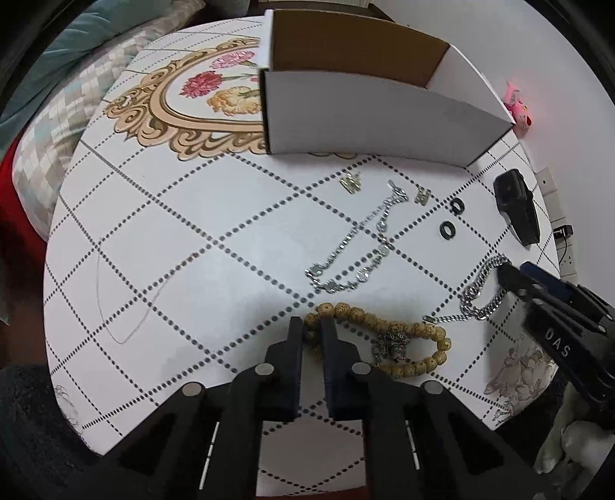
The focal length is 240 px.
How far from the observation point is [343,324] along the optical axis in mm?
133

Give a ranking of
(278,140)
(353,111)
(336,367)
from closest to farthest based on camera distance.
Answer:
(336,367) → (353,111) → (278,140)

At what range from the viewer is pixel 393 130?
131mm

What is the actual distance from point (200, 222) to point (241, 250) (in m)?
0.034

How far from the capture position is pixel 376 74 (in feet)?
0.586

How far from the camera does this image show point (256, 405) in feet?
0.209

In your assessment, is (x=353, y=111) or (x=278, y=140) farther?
(x=278, y=140)

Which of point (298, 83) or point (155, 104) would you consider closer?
point (298, 83)

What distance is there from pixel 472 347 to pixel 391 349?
0.241 ft

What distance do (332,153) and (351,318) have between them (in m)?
0.112

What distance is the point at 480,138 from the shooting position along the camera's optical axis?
4.96 inches

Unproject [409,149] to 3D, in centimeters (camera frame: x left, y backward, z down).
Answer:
(-7.4, -15.1, -8.4)

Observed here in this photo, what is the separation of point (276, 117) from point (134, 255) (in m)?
0.127

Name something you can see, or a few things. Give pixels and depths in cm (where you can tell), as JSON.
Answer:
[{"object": "open white cardboard box", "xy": [365, 115], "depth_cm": 11.8}, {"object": "thin silver bracelet", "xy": [358, 246]}, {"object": "white table", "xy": [192, 192], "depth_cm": 14.0}, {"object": "wooden bead bracelet", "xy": [404, 329]}, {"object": "thin thread-like chain", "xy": [122, 342]}]

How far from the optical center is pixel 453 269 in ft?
0.483

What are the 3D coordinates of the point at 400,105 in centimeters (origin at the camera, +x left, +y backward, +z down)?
(-5.2, -10.7, -9.0)

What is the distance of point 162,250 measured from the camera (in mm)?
130

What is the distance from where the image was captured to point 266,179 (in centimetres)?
14.6
